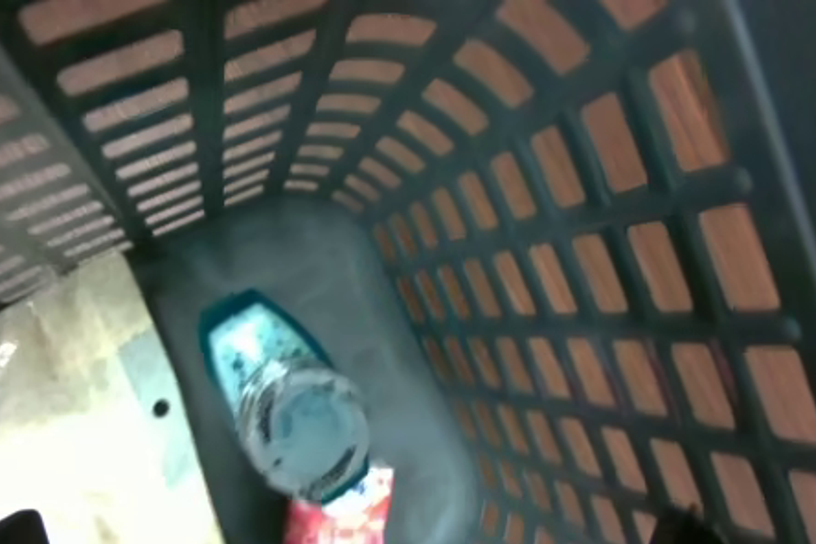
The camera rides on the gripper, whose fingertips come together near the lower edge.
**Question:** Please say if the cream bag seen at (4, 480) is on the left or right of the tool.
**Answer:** left

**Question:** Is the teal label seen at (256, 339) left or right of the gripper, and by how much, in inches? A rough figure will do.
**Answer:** 1 left

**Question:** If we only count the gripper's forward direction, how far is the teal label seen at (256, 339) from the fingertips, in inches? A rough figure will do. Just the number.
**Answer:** 4

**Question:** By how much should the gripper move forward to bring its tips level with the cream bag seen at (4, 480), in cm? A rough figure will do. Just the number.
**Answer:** 11

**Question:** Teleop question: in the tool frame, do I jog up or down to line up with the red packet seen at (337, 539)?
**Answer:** down

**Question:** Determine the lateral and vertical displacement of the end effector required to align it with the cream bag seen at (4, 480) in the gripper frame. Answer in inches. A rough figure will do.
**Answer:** 5 left and 3 down

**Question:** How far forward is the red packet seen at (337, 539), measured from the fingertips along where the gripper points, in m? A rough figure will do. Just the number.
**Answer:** 0.15

